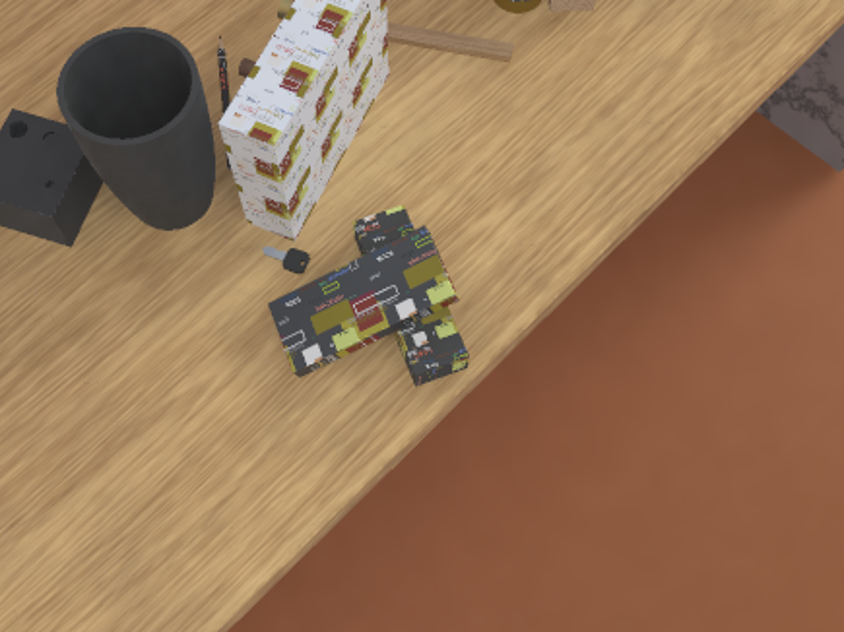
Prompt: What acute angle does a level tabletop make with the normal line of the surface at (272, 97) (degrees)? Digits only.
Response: 90

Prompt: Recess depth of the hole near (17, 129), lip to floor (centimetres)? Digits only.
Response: 1.5

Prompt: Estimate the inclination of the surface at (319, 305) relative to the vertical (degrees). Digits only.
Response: 72

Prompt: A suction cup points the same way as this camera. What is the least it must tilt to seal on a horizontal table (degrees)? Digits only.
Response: 24

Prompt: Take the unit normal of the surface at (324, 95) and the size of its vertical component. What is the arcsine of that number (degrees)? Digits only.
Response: 0

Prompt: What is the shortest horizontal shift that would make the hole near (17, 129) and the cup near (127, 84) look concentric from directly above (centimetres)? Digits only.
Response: 11.9

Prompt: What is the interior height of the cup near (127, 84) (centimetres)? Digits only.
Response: 14.9

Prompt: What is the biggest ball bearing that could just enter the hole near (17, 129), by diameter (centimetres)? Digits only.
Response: 1.6

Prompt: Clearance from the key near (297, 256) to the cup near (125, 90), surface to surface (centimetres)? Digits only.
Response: 5.8

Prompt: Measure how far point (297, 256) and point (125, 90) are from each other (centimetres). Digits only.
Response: 18.4

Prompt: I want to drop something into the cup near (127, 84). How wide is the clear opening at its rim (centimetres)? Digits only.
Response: 9.0

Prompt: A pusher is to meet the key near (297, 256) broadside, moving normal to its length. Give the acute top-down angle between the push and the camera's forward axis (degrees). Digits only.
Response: 21

